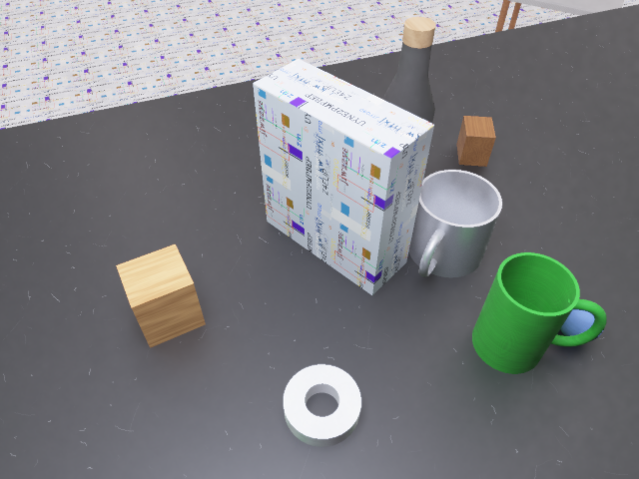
Does the camera see the mug near [521, 328] at a greater distance than the block near [475, 141]? True or false?
false
At what distance from the camera does the box near [340, 171] appear?
18.9 inches
Find the distance between the block near [475, 141] and the mug near [521, 328].
12.3 inches
how far away is point [43, 414] from the camera in this shot
18.8 inches
Along the viewing direction, how far away is point [50, 75]?
97.4 inches
